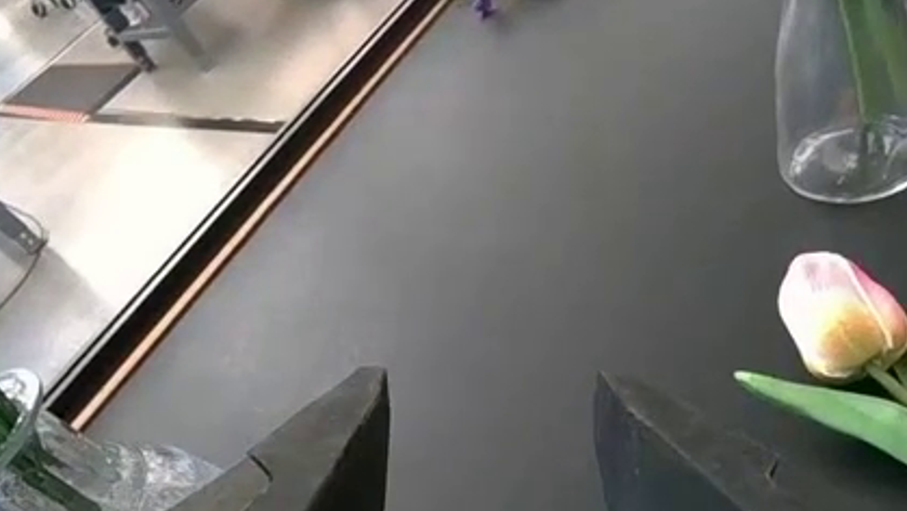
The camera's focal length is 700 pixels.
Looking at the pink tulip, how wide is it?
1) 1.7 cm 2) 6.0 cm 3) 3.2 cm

3

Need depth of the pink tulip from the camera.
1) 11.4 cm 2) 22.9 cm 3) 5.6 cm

2

